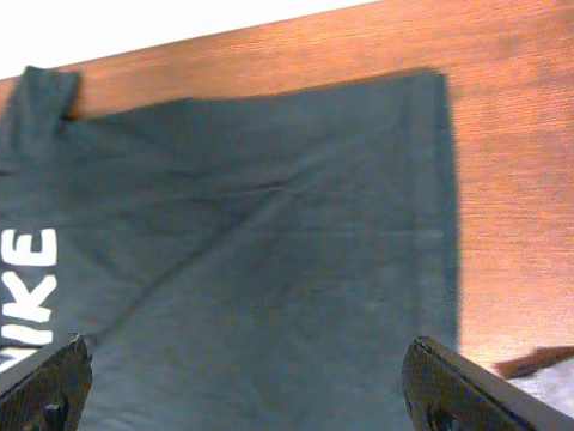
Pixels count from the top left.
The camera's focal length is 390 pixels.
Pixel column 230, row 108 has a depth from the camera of 43 centimeters.
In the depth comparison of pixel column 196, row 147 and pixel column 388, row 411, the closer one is pixel column 388, row 411.
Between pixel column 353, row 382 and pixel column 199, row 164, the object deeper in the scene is pixel column 199, row 164.
